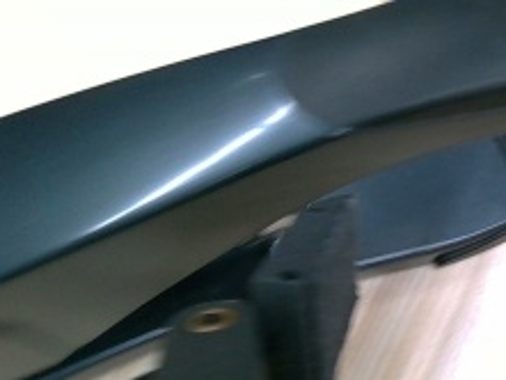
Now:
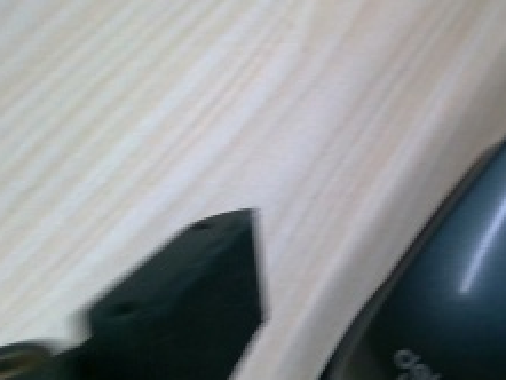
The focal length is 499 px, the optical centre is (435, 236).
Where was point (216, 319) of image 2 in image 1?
on the gripper
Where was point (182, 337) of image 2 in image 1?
on the gripper
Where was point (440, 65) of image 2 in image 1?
hidden
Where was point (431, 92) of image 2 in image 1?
hidden
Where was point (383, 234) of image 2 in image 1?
hidden
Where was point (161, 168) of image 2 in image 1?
out of view
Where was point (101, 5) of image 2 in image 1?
out of view
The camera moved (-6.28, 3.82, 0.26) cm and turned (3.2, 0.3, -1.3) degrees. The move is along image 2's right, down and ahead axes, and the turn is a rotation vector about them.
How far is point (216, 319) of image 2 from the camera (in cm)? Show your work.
Match in image 1: it moves with the camera, so can't triangulate
Depth by eye ≈ 7.7 cm
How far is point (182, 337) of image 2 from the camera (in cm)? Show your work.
Match in image 1: it moves with the camera, so can't triangulate
Depth by eye ≈ 6.8 cm
